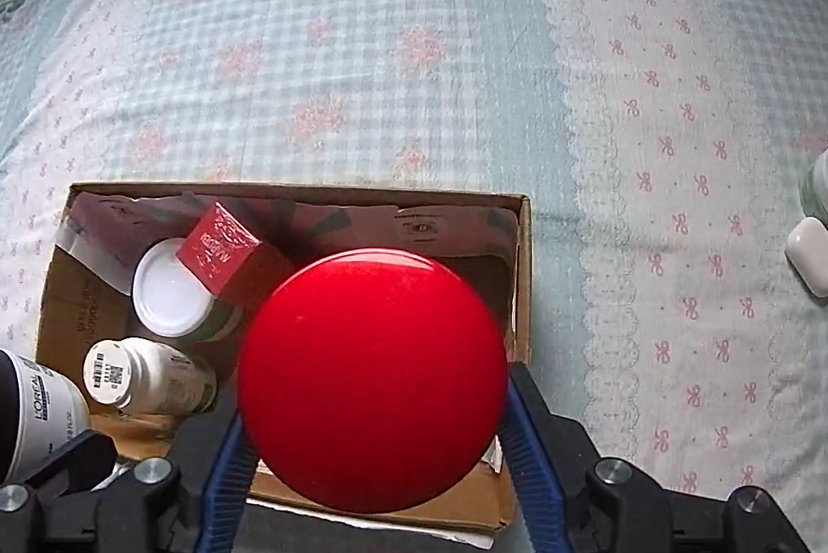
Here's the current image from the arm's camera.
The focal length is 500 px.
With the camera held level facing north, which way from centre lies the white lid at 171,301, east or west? west
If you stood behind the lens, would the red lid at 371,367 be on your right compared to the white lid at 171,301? yes
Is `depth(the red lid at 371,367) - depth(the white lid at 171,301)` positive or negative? negative
